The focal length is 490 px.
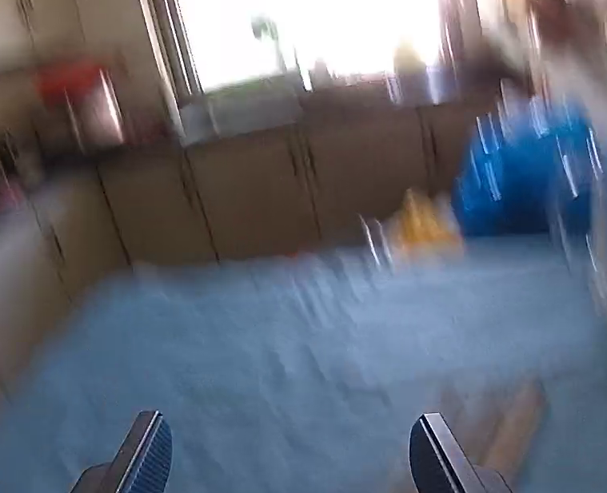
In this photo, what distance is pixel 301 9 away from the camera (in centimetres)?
189.3

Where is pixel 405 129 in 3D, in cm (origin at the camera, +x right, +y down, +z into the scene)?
(29.6, -34.7, 139.2)

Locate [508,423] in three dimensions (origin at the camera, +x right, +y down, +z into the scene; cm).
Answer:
(14.5, 12.1, 30.8)

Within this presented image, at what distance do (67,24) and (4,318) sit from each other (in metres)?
1.403

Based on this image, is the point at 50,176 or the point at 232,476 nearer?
the point at 232,476

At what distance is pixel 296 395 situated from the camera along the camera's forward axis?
15.20 inches

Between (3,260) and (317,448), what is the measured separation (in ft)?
3.783

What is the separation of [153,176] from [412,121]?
0.849m

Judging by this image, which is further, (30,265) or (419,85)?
(419,85)

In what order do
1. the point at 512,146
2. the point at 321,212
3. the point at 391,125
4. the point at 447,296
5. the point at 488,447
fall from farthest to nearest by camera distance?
the point at 321,212, the point at 391,125, the point at 512,146, the point at 447,296, the point at 488,447

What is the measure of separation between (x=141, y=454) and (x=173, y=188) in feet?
5.168

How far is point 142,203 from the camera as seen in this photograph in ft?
5.368

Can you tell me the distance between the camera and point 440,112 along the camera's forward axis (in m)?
1.355

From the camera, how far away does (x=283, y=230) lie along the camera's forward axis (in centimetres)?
159.6

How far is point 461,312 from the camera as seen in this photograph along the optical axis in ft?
1.467

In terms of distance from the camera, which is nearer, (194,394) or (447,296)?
(194,394)

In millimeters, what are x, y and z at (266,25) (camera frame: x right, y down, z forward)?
(-129, -815, 1677)

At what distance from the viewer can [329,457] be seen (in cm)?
31.6

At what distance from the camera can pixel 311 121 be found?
1436 millimetres

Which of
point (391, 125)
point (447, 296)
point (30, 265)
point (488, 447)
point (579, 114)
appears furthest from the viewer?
point (391, 125)

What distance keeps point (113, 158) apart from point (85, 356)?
4.039ft

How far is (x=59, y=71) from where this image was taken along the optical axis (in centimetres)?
201.1

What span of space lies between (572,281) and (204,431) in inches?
15.15
